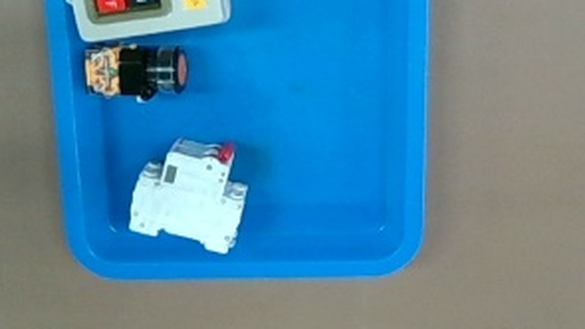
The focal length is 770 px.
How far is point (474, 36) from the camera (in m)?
0.565
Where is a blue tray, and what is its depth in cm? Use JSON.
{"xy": [312, 80], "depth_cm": 57.1}
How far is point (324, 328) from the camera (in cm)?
61.9
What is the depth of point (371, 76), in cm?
57.1
